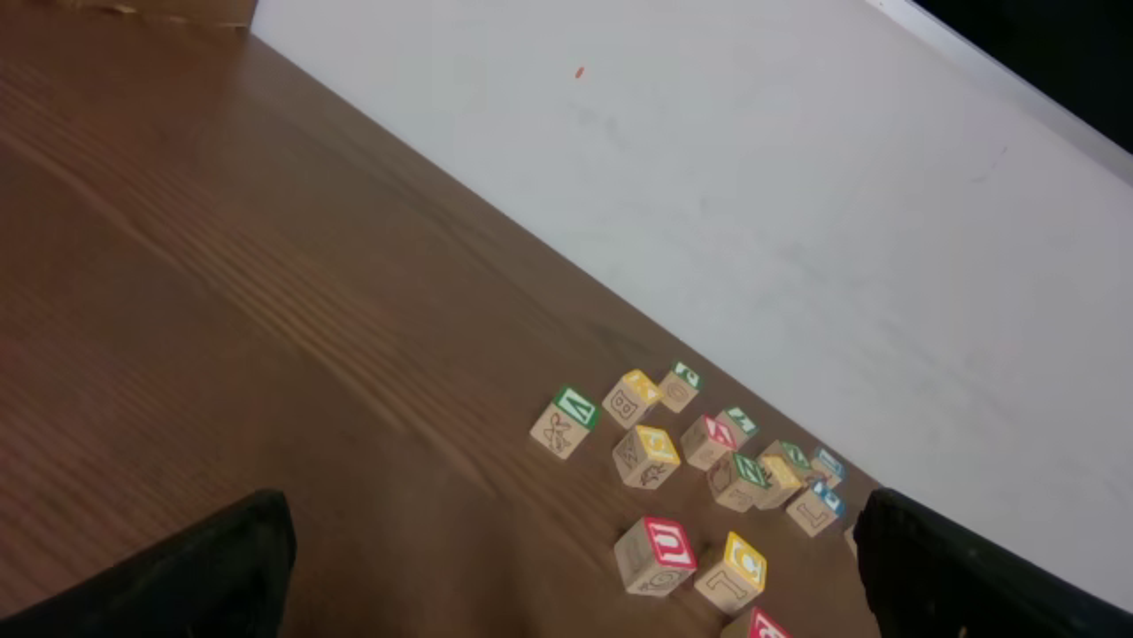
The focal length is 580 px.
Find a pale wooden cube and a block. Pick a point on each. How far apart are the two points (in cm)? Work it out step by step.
Pale wooden cube: at (733, 582), depth: about 33.9 cm
Block: at (655, 557), depth: about 31.0 cm
Gap across the image: about 5.7 cm
Depth gap = 33.9 - 31.0 = 2.9 cm
Total distance = sqrt(gap across the image^2 + depth gap^2) = sqrt(5.7^2 + 2.9^2) = 6.4 cm
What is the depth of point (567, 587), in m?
0.302
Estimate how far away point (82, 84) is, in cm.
40.4
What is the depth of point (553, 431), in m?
0.372
